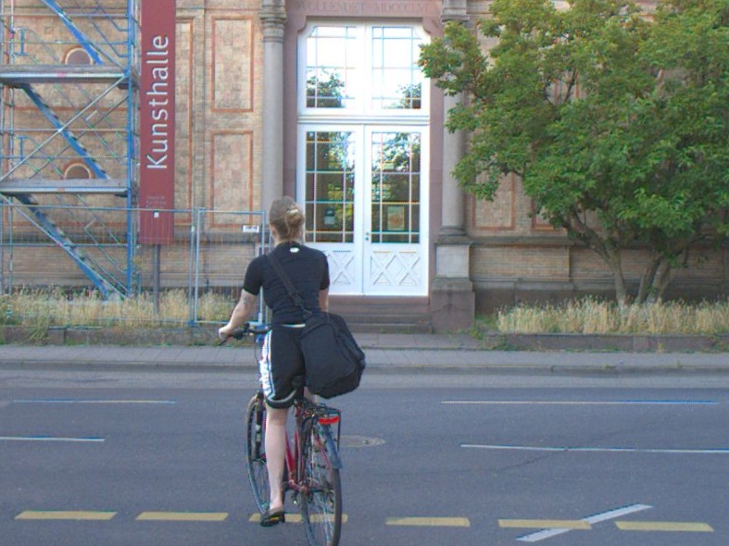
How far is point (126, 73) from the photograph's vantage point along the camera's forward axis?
27418mm

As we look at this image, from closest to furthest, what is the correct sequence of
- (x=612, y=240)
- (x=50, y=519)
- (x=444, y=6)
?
(x=50, y=519), (x=612, y=240), (x=444, y=6)

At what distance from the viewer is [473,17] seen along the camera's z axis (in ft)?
97.2

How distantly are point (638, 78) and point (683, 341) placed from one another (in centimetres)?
435

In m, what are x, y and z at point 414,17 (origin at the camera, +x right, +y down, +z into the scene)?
(1.00, -4.85, 29.66)

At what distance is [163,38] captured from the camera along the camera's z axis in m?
26.2

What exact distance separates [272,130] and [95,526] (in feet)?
68.8

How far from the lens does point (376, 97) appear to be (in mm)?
29961

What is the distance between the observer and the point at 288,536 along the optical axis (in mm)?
8154

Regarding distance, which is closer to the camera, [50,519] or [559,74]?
[50,519]

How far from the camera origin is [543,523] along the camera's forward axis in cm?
870

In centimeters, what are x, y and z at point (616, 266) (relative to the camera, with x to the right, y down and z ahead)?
(455, -12, 2700)

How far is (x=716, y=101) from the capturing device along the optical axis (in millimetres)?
24366

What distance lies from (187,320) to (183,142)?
5.22 metres

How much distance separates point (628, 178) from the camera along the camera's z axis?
24.6 metres

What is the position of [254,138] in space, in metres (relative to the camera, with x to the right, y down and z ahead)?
(-2.19, -2.55, 29.64)

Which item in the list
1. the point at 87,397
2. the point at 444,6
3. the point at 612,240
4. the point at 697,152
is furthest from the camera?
the point at 444,6

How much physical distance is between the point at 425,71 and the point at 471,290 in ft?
14.3

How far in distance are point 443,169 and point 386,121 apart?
60.6 inches

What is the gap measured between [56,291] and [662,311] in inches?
463

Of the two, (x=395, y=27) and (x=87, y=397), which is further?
(x=395, y=27)

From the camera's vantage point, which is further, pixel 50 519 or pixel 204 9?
pixel 204 9

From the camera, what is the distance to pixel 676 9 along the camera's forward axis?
2958 cm
